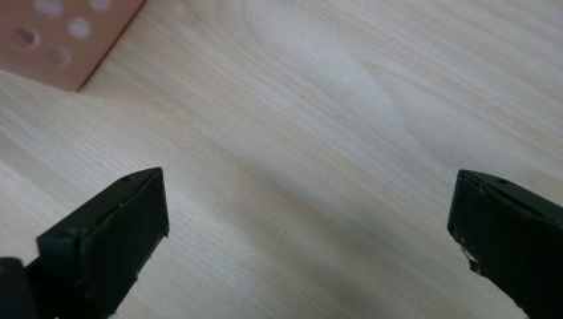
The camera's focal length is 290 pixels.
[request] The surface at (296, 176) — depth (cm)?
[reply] 13.2 centimetres
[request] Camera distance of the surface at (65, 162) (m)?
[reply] 0.140 metres
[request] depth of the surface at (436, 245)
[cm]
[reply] 12.4 centimetres
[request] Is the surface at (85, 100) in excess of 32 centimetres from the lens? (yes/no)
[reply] No
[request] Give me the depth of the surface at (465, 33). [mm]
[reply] 132 millimetres
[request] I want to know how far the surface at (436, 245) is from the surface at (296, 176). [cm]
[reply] 6.7 centimetres
